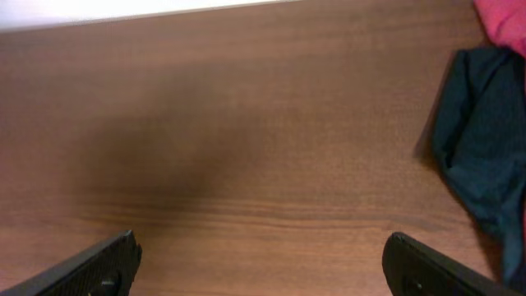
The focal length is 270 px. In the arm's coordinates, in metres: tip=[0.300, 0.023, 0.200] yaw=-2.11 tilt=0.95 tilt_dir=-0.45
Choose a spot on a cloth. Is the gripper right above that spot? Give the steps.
Cloth: at (479, 132)
Spot straight below the gripper: (286, 281)
Error right in the picture ≈ 0.225 m
Error up in the picture ≈ 0.148 m
Picture right, in the arm's axes = (cos(yaw), sin(yaw)) = (cos(-2.11), sin(-2.11)) = (-0.513, -0.858)
Picture up, in the arm's axes = (-sin(yaw), cos(yaw)) = (0.858, -0.513)
Move = error right × picture right + error up × picture up = 0.225 × (-0.513, -0.858) + 0.148 × (0.858, -0.513) = (0.012, -0.269) m
New position = tip + move = (0.300, 0.023) + (0.012, -0.269) = (0.312, -0.246) m
Distance to move = √(0.012² + (-0.269)²) = 0.269 m
Lined up (within 0.02 m)? 0.269 ≥ 0.02, so no
